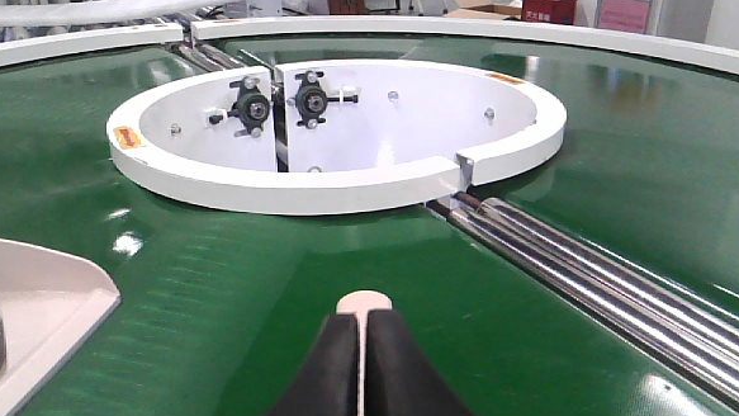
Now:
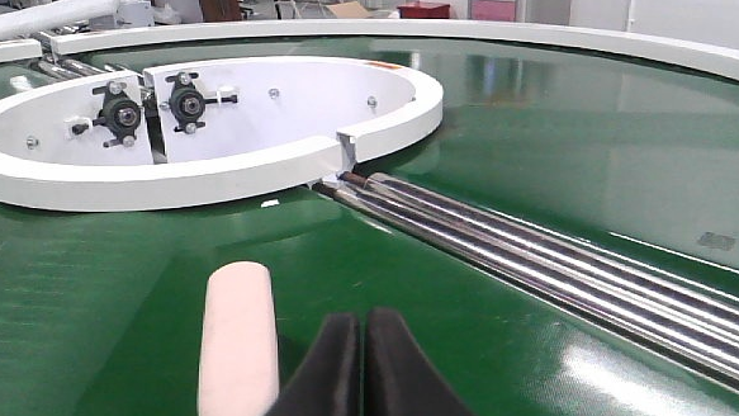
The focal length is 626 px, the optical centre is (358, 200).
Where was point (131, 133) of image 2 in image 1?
[259, 125]
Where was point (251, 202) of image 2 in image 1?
[371, 216]
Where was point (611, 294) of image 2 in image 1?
[724, 362]
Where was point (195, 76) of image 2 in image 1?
[321, 75]
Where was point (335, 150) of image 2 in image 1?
[453, 172]
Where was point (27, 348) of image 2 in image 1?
[178, 337]
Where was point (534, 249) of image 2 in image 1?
[648, 300]
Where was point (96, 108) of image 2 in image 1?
[231, 100]
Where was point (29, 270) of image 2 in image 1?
[178, 262]
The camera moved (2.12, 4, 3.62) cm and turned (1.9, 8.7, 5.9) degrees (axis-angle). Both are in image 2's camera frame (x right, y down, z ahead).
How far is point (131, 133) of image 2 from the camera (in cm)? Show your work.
Same point in image 1: (259, 125)
Lens distortion: small
Corrected for the turn = (259, 125) rotated by (-1.9, -8.7, -5.9) degrees = (153, 159)
Parallax in y = 159 - 133 = 26 px
Pixels from centre = 159 - 200 = -41 px
Depth = (focal length * move down - pixels from centre * move ahead) / parallax = (626 * 4 - (-41) * 3.62) / 26 = (2504 - (-148.42)) / 26 = 2652.42 / 26 = 102.0 cm
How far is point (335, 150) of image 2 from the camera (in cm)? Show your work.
Same point in image 1: (453, 172)
Lens distortion: small
Corrected for the turn = (453, 172) rotated by (-1.9, -8.7, -5.9) degrees = (355, 188)
Parallax in y = 188 - 150 = 38 px
Pixels from centre = 188 - 200 = -12 px
Depth = (focal length * move down - pixels from centre * move ahead) / parallax = (626 * 4 - (-12) * 3.62) / 38 = (2504 - (-43.44)) / 38 = 2547.44 / 38 = 67.0 cm
